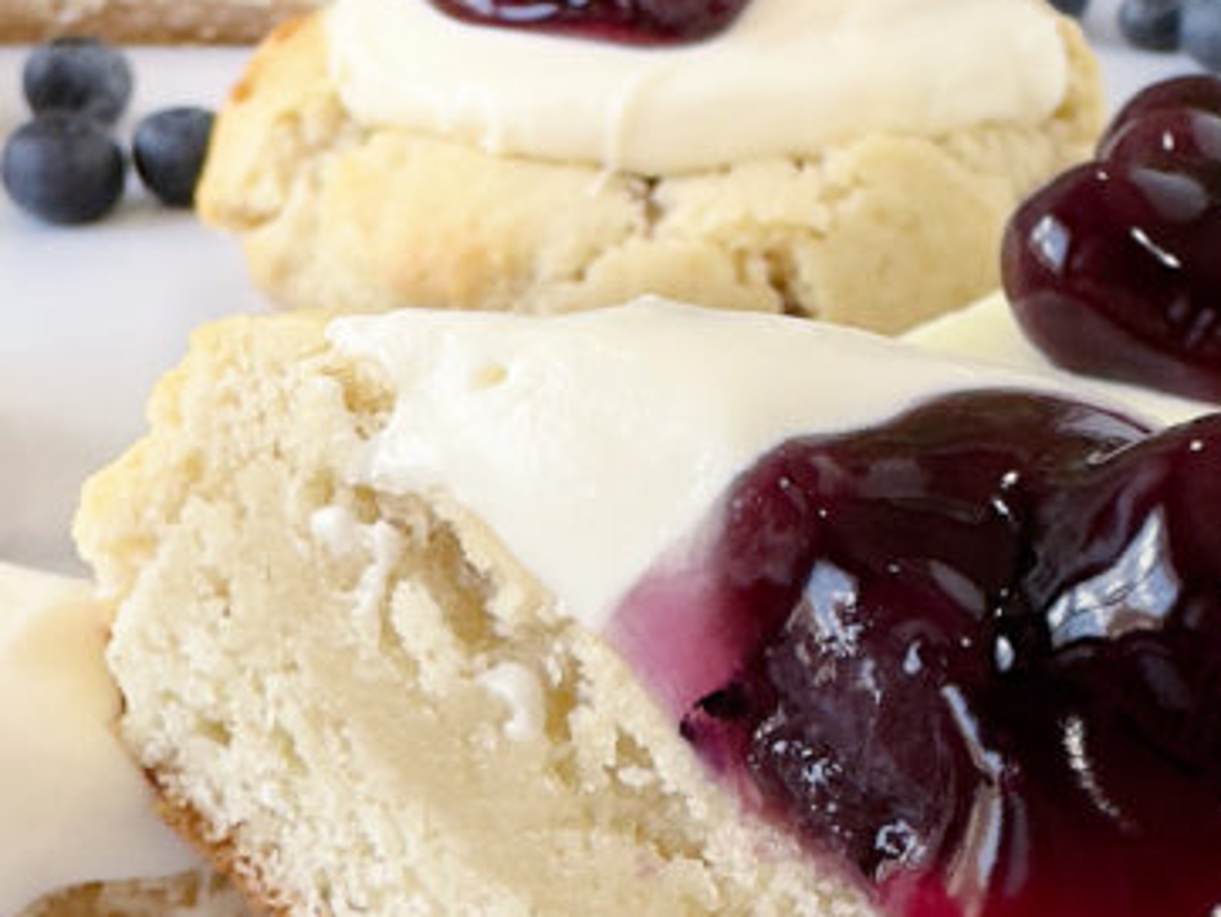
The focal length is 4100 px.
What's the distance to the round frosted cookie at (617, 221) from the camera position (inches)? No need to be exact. 14 inches.
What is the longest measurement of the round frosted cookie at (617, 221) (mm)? 79 millimetres.
